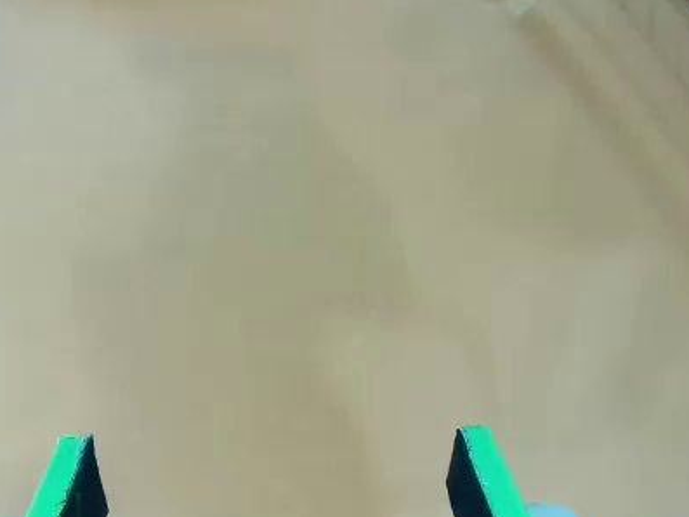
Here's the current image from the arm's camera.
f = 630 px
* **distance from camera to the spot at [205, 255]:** 11.7 in
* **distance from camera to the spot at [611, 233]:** 11.8 in
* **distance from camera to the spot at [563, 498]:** 11.1 in
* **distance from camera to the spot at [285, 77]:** 12.2 in
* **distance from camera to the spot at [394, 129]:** 12.0 in
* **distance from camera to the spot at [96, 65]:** 12.2 in
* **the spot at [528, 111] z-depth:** 12.1 in
